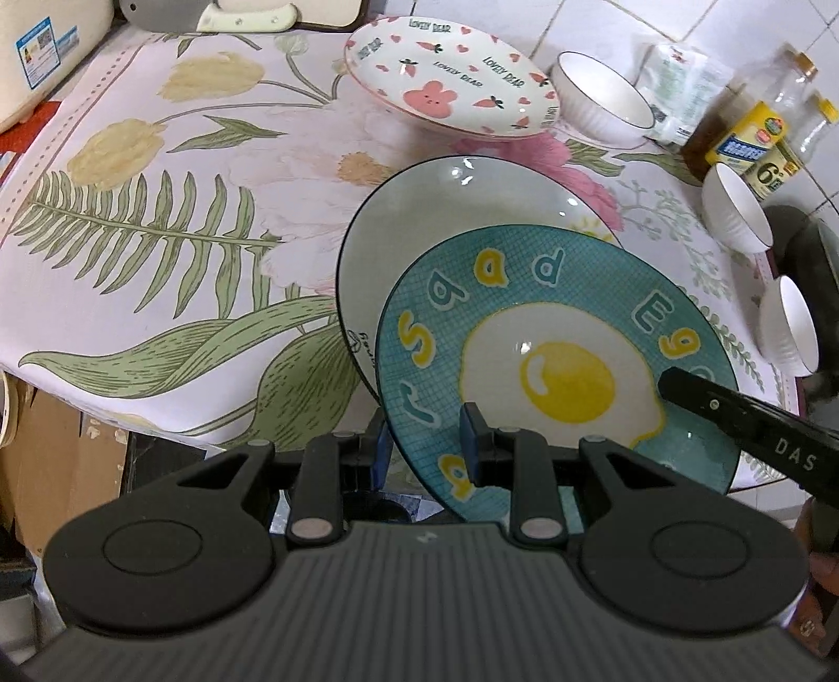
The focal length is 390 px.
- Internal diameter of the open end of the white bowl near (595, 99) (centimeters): 11.2
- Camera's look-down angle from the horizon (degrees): 67
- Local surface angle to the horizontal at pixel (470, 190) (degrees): 30
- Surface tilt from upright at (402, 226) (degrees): 66
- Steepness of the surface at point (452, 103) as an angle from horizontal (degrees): 1
